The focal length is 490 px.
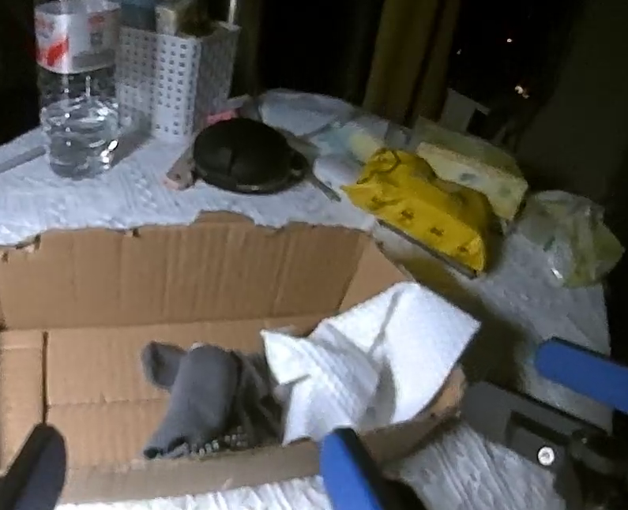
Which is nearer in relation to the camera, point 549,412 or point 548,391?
point 549,412

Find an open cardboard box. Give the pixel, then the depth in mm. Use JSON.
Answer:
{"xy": [4, 373], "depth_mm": 216}

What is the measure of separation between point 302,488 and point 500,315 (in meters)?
0.247

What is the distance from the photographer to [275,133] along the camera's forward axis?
433 millimetres

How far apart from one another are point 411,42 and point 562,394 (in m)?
0.687

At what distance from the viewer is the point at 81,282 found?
0.795ft

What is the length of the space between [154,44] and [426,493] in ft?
1.405

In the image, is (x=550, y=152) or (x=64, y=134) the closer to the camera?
(x=64, y=134)

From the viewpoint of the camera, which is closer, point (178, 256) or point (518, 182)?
point (178, 256)

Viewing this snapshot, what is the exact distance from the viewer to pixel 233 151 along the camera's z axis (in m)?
0.393

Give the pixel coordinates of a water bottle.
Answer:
(79, 57)

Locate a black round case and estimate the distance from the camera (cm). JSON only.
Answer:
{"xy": [245, 155], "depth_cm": 40.0}

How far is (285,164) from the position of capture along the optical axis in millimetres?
428

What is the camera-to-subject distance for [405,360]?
0.255 meters

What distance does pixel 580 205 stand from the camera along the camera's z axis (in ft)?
1.571

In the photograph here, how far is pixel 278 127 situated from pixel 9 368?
1.214ft

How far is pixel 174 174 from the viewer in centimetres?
40.9

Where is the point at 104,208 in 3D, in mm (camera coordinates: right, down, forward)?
(-164, -40, 360)

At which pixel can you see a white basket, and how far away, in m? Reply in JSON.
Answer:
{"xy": [174, 76], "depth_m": 0.427}

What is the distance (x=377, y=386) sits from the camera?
9.65 inches

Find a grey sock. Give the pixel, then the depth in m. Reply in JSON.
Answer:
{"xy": [193, 396], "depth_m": 0.181}

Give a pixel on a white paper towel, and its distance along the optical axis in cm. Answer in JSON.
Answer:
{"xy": [359, 365], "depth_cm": 23.7}

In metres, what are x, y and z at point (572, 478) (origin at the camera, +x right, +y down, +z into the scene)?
(0.076, 0.057, 0.111)
